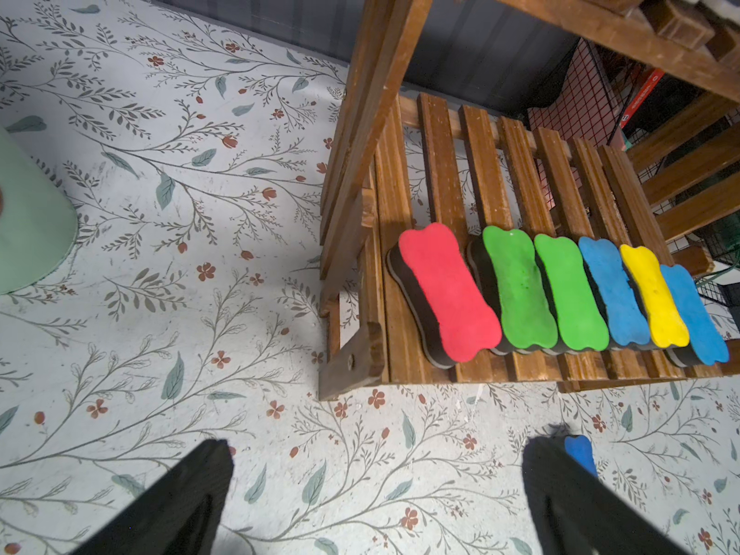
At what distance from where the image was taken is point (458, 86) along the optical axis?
52.9 centimetres

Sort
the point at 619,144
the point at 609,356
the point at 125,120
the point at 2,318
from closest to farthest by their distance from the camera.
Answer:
the point at 609,356 → the point at 2,318 → the point at 125,120 → the point at 619,144

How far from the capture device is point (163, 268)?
0.927 ft

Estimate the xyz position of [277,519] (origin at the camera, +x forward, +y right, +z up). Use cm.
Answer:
(24.1, -7.1, -17.5)

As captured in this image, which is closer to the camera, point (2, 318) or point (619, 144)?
point (2, 318)

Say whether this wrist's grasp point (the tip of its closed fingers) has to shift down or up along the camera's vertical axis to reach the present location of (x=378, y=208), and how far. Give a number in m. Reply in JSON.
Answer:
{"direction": "up", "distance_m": 0.089}

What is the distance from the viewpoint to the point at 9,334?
23.3 centimetres

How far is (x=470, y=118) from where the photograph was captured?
0.829ft

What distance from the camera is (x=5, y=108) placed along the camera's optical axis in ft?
0.953

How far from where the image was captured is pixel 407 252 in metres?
0.163

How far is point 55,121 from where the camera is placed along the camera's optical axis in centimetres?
30.0

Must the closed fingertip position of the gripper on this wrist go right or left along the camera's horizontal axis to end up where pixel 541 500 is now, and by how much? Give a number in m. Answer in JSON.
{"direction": "right", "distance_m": 0.047}

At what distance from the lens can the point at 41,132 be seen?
0.960ft

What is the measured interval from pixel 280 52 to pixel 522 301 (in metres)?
0.446

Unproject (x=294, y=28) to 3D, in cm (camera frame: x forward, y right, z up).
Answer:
(45.4, -11.0, 34.1)

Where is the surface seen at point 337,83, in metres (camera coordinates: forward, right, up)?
(0.438, -0.045, 0.256)

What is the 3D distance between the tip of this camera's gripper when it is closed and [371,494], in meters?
0.210

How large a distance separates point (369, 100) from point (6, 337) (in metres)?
0.307

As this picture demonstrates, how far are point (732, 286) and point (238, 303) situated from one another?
2.614ft

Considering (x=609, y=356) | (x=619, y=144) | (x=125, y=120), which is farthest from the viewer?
(x=619, y=144)

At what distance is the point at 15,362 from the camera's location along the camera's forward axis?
8.98 inches

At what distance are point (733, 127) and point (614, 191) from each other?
0.258ft

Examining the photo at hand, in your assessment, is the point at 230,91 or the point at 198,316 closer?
the point at 198,316

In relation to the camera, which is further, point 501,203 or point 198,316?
point 198,316

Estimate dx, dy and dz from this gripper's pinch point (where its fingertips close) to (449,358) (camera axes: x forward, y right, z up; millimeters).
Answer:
(50, 36, 15)

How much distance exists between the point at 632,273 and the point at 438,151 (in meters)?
0.155

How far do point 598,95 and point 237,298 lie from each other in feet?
1.681
